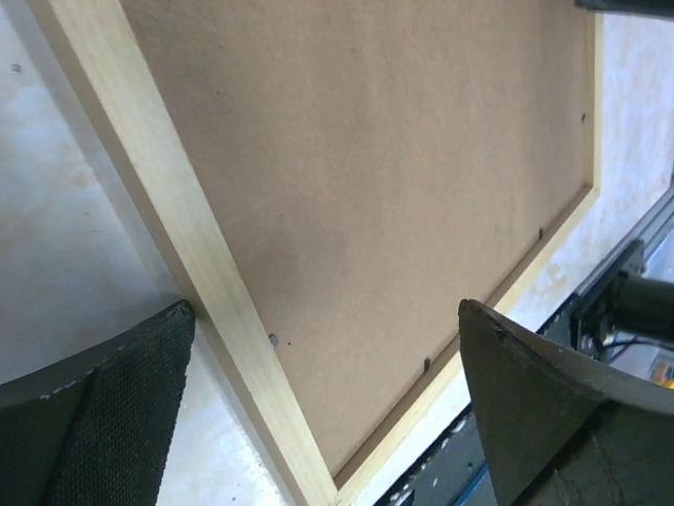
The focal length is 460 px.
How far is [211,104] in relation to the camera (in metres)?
0.137

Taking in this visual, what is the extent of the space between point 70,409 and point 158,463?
0.163ft

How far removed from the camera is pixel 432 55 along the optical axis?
0.677 ft

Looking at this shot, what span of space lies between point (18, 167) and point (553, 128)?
0.314m

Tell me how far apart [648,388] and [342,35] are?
14.6 centimetres

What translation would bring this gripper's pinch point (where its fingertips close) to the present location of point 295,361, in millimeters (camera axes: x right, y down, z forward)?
(-13, 24, 35)

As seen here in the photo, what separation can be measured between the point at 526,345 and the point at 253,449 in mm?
124

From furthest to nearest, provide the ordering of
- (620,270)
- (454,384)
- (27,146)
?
(620,270)
(454,384)
(27,146)

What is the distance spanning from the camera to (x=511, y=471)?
4.20 inches

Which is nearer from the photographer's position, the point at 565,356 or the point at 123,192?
the point at 565,356

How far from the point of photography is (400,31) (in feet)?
0.620

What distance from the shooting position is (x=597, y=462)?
0.074 meters

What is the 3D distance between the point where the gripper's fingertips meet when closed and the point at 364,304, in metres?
0.062

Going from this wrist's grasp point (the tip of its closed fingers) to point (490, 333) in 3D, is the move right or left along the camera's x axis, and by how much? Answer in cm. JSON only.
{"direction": "right", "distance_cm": 4.4}

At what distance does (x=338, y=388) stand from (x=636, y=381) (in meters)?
0.140

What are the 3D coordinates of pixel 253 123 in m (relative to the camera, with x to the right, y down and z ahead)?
(-0.028, -0.042, 0.149)

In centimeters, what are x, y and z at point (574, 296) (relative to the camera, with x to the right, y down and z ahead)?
(22.4, 4.1, 43.2)

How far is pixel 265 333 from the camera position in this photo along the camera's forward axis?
0.164 meters

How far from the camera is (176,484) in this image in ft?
0.524

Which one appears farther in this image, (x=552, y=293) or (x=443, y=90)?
(x=552, y=293)

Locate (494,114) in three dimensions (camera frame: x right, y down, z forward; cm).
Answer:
(8.8, -7.7, 25.6)

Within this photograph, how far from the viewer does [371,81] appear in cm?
18.3

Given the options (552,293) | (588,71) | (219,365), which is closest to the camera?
(219,365)

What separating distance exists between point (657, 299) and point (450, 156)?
0.347 metres

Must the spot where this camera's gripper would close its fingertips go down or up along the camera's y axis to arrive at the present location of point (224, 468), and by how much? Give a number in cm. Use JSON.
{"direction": "down", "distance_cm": 6.4}

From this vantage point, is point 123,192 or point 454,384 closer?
point 123,192

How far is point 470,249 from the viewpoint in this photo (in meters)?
0.268
